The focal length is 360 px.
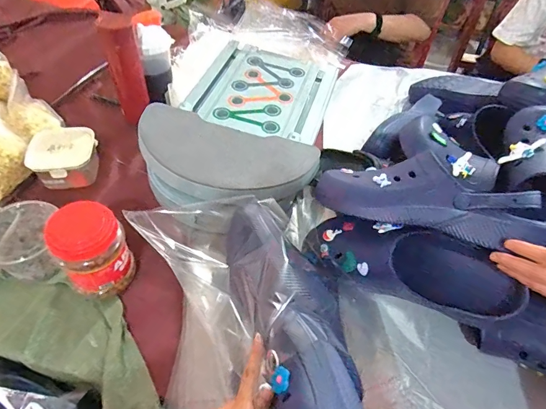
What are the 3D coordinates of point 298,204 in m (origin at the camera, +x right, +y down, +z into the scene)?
(0.049, 0.000, 0.681)

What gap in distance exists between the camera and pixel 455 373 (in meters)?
0.509

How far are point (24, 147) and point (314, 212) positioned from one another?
542 millimetres

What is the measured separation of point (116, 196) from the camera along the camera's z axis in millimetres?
694

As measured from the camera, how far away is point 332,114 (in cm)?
86.5

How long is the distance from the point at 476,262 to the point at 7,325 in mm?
659

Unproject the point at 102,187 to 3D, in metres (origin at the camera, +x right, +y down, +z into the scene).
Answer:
(-0.329, -0.033, 0.699)

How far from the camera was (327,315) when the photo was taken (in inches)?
18.36

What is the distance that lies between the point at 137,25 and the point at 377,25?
2.285 feet

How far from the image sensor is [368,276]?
1.751ft

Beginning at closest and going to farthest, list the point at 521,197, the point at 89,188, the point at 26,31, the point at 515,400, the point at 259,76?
the point at 521,197 < the point at 515,400 < the point at 89,188 < the point at 259,76 < the point at 26,31

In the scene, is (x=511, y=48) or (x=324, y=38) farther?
(x=511, y=48)

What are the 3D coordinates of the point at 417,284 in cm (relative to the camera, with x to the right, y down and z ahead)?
(20.7, 11.4, 51.5)

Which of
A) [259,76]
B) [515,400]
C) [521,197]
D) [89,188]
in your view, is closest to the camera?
[521,197]

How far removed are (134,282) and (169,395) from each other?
18.0cm

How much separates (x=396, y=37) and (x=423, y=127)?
62.6 cm

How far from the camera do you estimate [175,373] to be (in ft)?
1.609

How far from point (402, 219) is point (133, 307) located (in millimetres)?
411

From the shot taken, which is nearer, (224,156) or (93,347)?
(93,347)

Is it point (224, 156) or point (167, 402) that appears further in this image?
point (224, 156)

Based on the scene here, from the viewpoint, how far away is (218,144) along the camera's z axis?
622 mm

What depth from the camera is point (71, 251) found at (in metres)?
0.464

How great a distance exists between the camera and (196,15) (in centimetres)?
96.7
